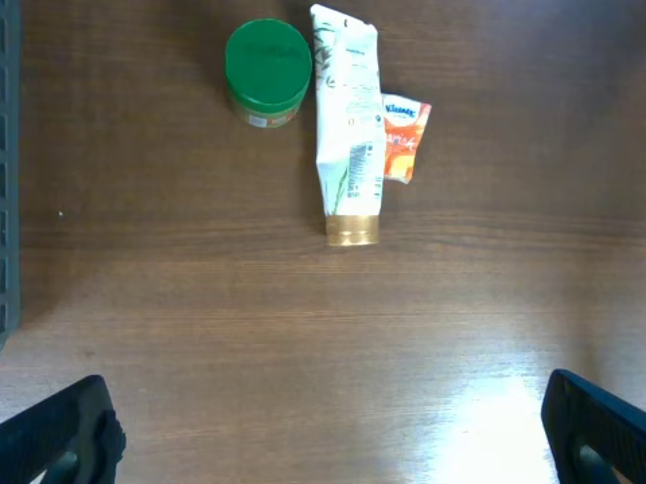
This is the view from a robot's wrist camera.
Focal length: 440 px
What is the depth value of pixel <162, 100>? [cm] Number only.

40.0

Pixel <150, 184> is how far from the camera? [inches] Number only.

15.8

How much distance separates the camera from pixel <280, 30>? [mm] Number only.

330

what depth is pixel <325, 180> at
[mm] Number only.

394

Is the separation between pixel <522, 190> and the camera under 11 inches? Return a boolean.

false

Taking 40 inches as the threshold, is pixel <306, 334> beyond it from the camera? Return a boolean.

false

